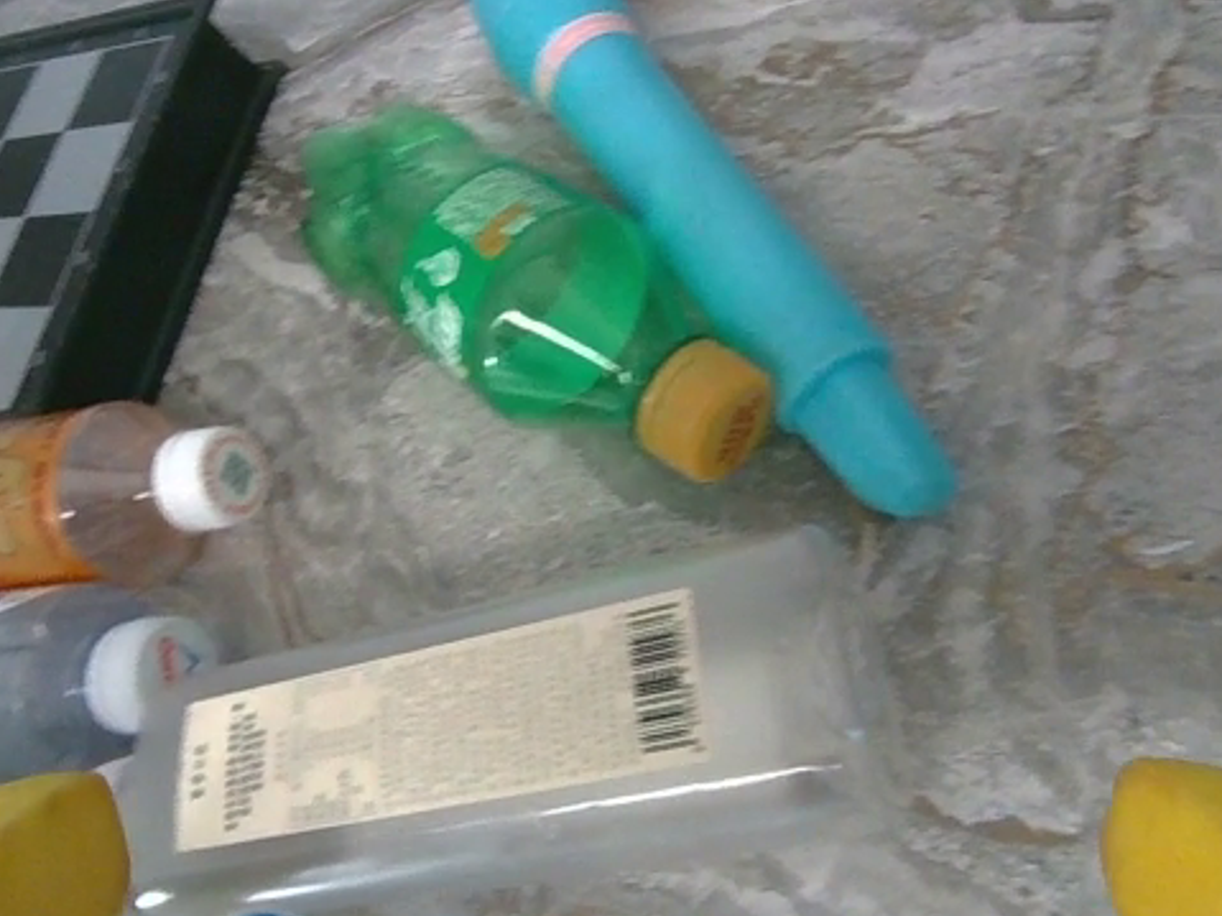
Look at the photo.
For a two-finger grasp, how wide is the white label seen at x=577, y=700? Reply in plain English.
Around 1.2 inches, I'd say.

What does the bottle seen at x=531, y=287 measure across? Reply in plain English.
2.2 inches, roughly.

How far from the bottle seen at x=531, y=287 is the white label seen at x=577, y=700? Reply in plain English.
That's roughly 3.9 inches.

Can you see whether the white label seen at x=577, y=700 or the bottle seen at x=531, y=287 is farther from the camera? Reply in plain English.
The bottle is further.

